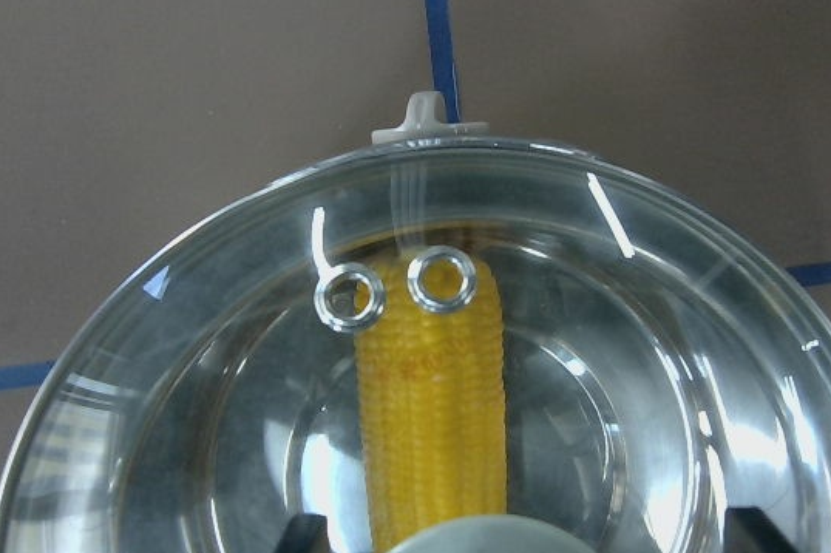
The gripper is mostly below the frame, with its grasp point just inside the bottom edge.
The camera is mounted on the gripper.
Please check if the fingers are aligned to the corn @ (x=431, y=402) within 1.9 inches.
[a] No
[b] Yes
Answer:
[b]
Does the lid @ (x=683, y=390) sit on the left-hand side of the gripper in this picture?
[a] Yes
[b] No
Answer:
[b]
how far do I still have to push forward to be even with the corn @ (x=431, y=402)
[a] 3 inches
[b] 11 inches
[c] 6 inches
Answer:
[a]
